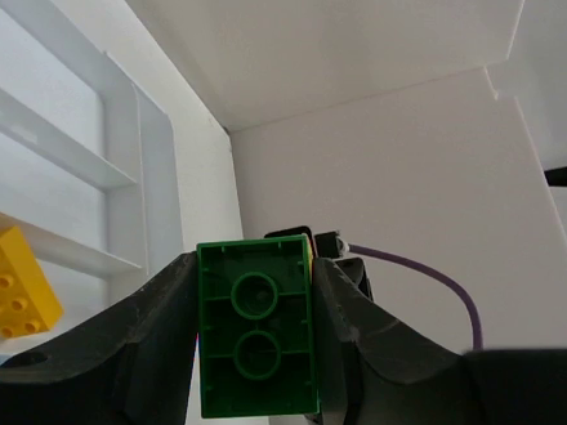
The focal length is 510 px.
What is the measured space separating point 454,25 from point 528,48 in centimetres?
18.8

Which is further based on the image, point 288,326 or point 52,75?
point 52,75

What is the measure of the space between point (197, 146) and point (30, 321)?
0.507 meters

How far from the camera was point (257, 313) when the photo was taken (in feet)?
0.464

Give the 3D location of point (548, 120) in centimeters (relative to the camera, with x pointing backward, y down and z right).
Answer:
(-115.3, -21.2, 61.0)

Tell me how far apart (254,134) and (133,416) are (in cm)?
95.8

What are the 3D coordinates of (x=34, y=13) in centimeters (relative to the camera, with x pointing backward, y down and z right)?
(-37.8, -15.1, -18.9)

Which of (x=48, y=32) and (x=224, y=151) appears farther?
(x=224, y=151)

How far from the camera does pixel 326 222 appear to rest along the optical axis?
92.7cm

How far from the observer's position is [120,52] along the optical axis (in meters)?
0.564

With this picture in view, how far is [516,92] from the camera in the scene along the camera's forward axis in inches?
40.36

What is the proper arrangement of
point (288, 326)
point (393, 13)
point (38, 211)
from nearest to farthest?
point (288, 326), point (38, 211), point (393, 13)

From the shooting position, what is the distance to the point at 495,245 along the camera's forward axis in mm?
846

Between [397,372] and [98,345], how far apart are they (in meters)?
0.047

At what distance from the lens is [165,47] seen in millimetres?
741

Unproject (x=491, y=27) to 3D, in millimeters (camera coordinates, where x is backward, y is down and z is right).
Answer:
(-828, -306, 345)

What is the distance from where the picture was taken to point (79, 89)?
0.450m

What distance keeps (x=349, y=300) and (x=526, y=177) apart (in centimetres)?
86.7

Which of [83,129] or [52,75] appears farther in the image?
[83,129]

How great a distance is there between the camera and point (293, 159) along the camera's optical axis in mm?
979

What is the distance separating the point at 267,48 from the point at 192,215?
0.300m

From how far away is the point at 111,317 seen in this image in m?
0.095

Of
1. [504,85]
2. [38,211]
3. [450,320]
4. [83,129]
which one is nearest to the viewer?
[38,211]
